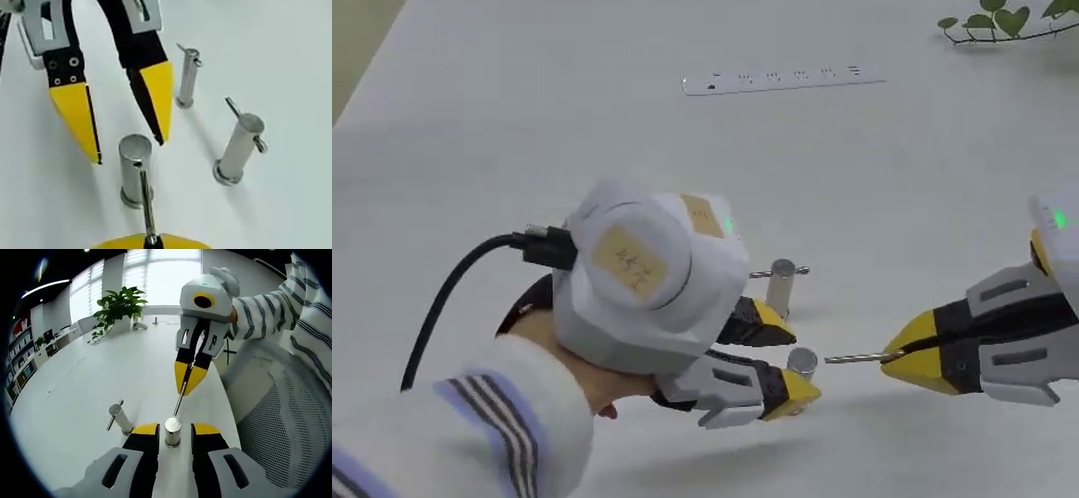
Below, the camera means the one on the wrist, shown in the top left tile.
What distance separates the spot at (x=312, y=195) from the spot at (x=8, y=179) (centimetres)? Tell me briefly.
The spot at (x=312, y=195) and the spot at (x=8, y=179) sit about 27.6 cm from each other.

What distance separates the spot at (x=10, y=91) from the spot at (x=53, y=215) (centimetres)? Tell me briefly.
The spot at (x=10, y=91) and the spot at (x=53, y=215) sit about 17.5 cm from each other.

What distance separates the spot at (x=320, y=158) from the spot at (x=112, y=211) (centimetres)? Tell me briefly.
The spot at (x=320, y=158) and the spot at (x=112, y=211) sit about 21.0 cm from each other.

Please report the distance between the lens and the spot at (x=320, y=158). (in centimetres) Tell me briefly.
The estimated depth of the spot at (x=320, y=158) from the camera is 23.5 cm.

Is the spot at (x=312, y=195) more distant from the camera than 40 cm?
No.

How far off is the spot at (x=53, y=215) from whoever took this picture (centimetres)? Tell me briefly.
The depth of the spot at (x=53, y=215) is 18.0 cm.

